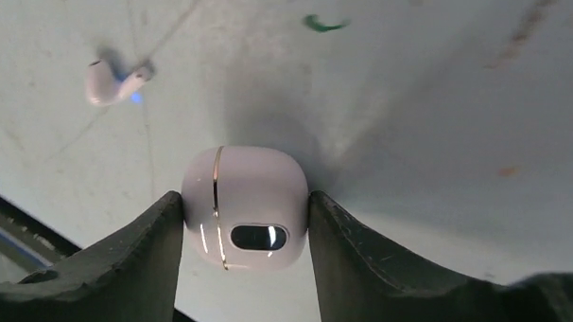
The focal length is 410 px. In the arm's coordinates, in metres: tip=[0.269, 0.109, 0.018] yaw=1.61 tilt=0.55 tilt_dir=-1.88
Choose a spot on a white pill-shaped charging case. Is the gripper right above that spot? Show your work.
White pill-shaped charging case: pixel (245, 184)
Spot straight below the gripper: (245, 198)
Offset right in the image ≈ 0.004 m
Offset up in the image ≈ 0.015 m
Image right, in the arm's axes = (cos(yaw), sin(yaw)) = (cos(1.61), sin(1.61)) = (-0.039, 0.999)
Image up, in the arm's axes = (-sin(yaw), cos(yaw)) = (-0.999, -0.039)
Move = offset right × image right + offset up × image up = 0.004 × (-0.039, 0.999) + 0.015 × (-0.999, -0.039) = (-0.015, 0.003) m
Goal = tip + move = (0.269, 0.109) + (-0.015, 0.003) = (0.254, 0.112) m
Distance to move = √((-0.015)² + 0.003²) = 0.015 m
Lined up (within 0.02 m)? 0.015 < 0.02, so yes
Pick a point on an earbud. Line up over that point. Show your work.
Earbud: pixel (109, 91)
Spot straight below the gripper: (245, 198)
Offset right in the image ≈ -0.065 m
Offset up in the image ≈ 0.024 m
Image right, in the arm's axes = (cos(yaw), sin(yaw)) = (cos(1.61), sin(1.61)) = (-0.039, 0.999)
Image up, in the arm's axes = (-sin(yaw), cos(yaw)) = (-0.999, -0.039)
Move = offset right × image right + offset up × image up = -0.065 × (-0.039, 0.999) + 0.024 × (-0.999, -0.039) = (-0.021, -0.066) m
Goal = tip + move = (0.269, 0.109) + (-0.021, -0.066) = (0.248, 0.043) m
Distance to move = √((-0.021)² + (-0.066)²) = 0.069 m
Lined up to begin with (within 0.02 m)? 0.069 ≥ 0.02, so no
